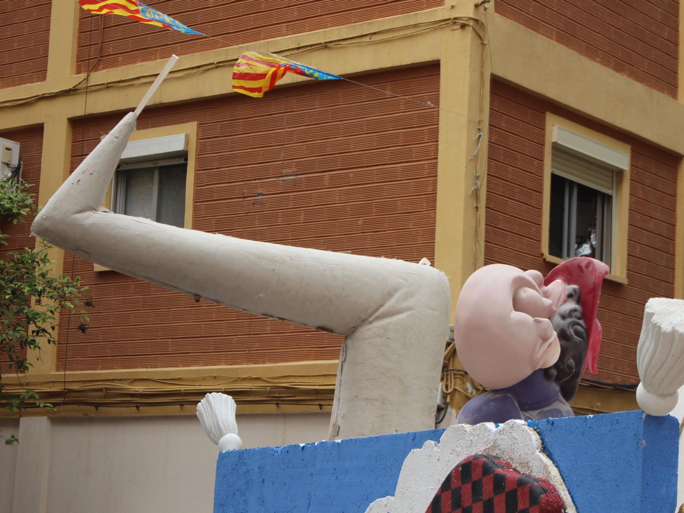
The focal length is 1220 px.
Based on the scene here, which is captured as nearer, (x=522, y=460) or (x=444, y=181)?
(x=522, y=460)

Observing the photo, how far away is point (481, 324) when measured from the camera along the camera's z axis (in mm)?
4467

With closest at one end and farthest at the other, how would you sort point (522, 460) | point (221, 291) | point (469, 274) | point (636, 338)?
point (522, 460), point (221, 291), point (469, 274), point (636, 338)

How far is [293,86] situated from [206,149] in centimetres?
113

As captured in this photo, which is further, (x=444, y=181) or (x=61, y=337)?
(x=61, y=337)

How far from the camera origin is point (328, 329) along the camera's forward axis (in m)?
4.89

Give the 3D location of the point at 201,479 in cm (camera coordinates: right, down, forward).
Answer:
(-129, 205, 1125)

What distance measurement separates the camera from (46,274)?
1131 centimetres

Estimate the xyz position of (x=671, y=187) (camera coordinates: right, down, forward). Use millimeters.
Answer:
(3392, -709, 12582)

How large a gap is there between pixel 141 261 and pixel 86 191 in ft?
1.08

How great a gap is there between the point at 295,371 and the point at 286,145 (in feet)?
6.95

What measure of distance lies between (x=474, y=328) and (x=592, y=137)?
763 cm

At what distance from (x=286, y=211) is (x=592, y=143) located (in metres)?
3.01

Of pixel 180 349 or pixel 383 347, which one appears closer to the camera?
pixel 383 347

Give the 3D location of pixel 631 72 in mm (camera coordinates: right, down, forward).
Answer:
(2897, -1840, 12260)

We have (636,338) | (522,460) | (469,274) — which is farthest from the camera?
(636,338)

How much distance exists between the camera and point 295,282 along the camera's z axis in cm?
469

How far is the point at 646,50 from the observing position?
1250 cm

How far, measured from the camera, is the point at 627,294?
11.9 metres

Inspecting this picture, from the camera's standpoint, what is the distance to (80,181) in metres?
4.54

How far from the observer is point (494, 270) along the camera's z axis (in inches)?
181

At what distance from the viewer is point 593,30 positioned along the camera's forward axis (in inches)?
469

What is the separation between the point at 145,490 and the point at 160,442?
0.50 m
